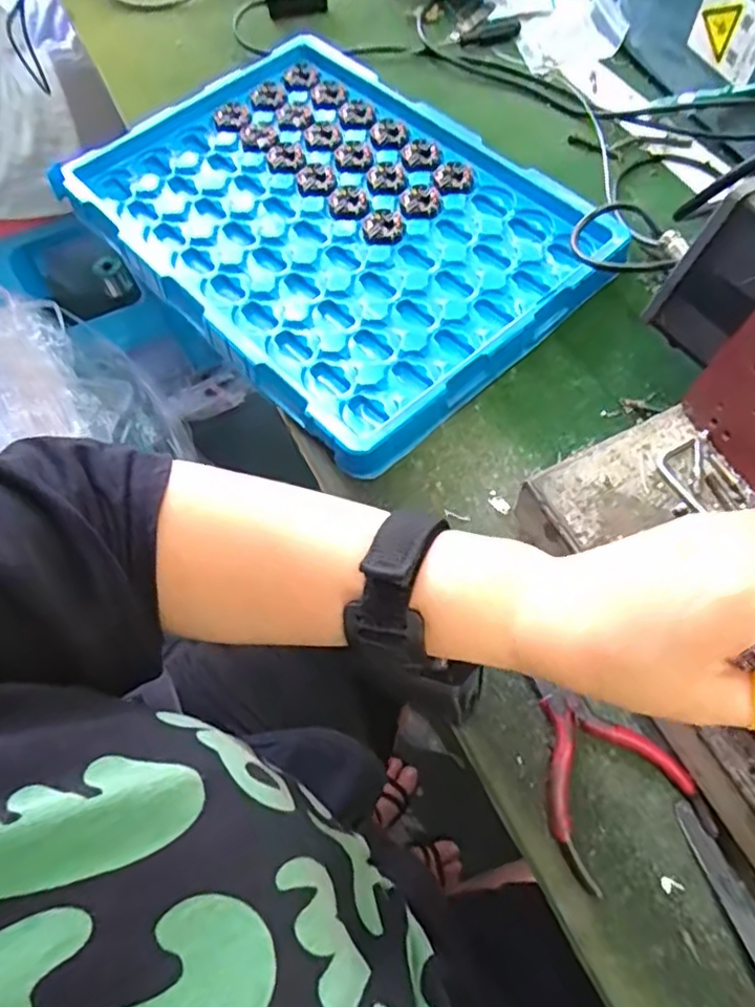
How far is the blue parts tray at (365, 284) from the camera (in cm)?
47.9
